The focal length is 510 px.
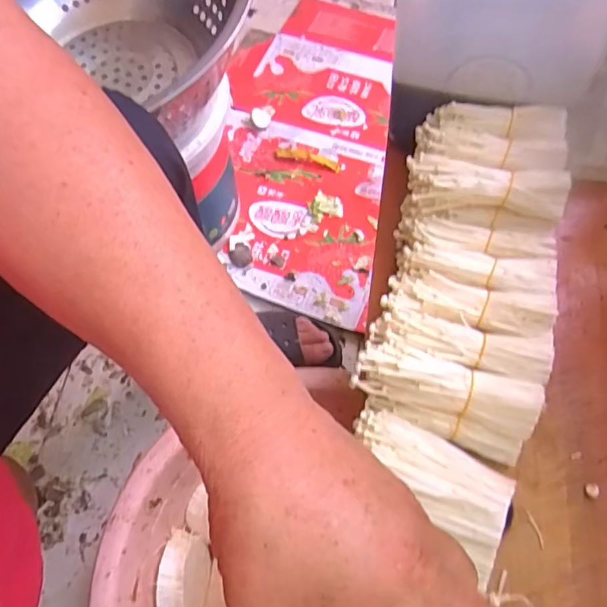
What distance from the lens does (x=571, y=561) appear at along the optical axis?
13.61 inches

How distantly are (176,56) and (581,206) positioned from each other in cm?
47.1

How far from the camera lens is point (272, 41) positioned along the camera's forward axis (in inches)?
38.51

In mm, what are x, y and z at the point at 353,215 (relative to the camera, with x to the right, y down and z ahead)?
(80, -139, 802)

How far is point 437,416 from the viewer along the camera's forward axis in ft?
1.225

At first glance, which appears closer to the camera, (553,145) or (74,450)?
(553,145)

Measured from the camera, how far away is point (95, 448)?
0.673 metres

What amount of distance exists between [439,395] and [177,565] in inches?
13.21

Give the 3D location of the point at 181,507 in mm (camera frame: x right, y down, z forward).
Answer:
(-132, 222, 550)

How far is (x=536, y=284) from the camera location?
1.249 feet

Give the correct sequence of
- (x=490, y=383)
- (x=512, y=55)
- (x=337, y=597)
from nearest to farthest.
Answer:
(x=337, y=597) < (x=490, y=383) < (x=512, y=55)

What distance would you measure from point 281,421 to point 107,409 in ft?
1.891

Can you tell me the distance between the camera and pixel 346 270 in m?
0.760

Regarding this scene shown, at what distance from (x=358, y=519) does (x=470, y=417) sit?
0.208 metres

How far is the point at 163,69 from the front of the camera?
60.6 centimetres

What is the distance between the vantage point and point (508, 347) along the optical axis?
1.181ft

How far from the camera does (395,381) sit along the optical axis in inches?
14.63

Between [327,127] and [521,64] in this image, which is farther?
[327,127]

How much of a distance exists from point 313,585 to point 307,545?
0.045 ft

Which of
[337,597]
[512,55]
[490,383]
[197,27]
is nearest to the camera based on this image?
[337,597]

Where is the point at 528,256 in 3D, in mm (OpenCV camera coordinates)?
(175, -37, 395)

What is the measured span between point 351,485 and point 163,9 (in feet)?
2.135

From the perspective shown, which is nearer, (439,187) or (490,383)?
(490,383)
